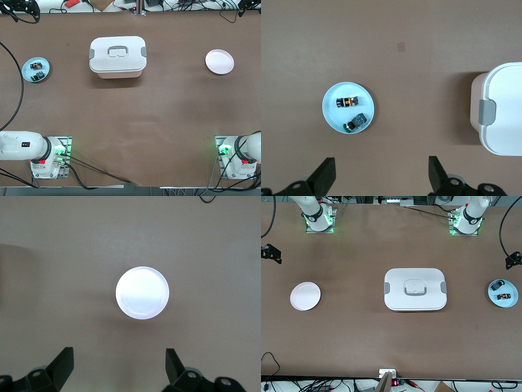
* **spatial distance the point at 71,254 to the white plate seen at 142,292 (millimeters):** 276
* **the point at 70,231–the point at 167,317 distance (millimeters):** 450
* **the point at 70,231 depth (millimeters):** 525
